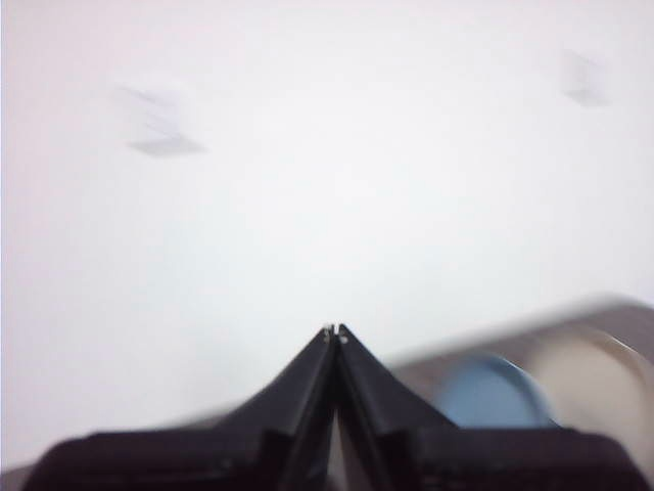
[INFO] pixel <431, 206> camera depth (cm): 88.5
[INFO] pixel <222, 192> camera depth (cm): 77.8
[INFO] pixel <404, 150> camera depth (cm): 85.2
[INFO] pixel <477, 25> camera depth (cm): 85.6
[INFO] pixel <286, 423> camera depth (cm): 7.9
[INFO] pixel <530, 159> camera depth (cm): 92.5
